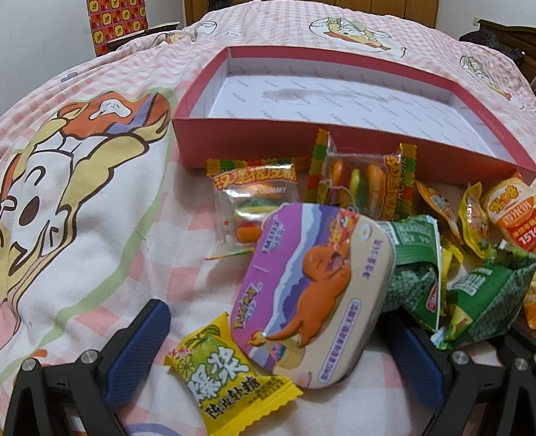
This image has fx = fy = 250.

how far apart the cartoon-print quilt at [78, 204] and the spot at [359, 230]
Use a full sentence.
The Euclidean distance from the cartoon-print quilt at [78, 204] to the spot at [359, 230] measures 15.1 centimetres.

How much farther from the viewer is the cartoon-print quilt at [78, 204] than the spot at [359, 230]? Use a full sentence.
The cartoon-print quilt at [78, 204] is more remote from the camera than the spot at [359, 230] by 4.6 centimetres.

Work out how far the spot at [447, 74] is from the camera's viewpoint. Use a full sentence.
The spot at [447, 74] appears at a camera distance of 35.4 centimetres.

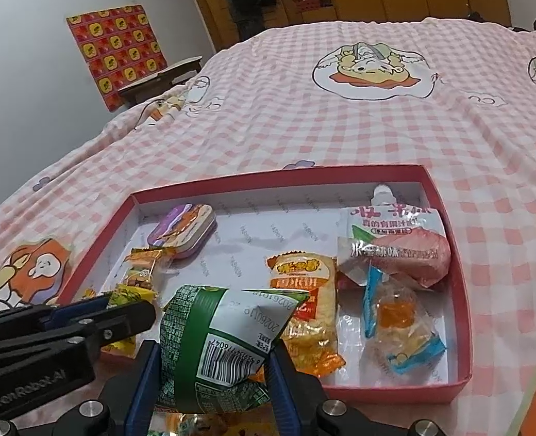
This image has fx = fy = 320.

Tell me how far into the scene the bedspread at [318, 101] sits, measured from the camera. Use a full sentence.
The camera is separated from the bedspread at [318, 101] by 52.3 centimetres.

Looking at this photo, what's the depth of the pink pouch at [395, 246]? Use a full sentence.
The camera is separated from the pink pouch at [395, 246] by 17.5 centimetres.

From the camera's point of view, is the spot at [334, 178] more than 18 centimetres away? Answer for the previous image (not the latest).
No.

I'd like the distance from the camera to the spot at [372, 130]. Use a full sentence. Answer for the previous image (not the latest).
Seen from the camera, the spot at [372, 130] lies at a depth of 11.7 centimetres.

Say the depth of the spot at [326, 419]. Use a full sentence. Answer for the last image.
From the lens, the spot at [326, 419] is about 6.9 centimetres away.

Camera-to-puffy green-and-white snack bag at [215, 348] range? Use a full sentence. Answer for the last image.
By my estimate, the puffy green-and-white snack bag at [215, 348] is 9.8 centimetres from the camera.

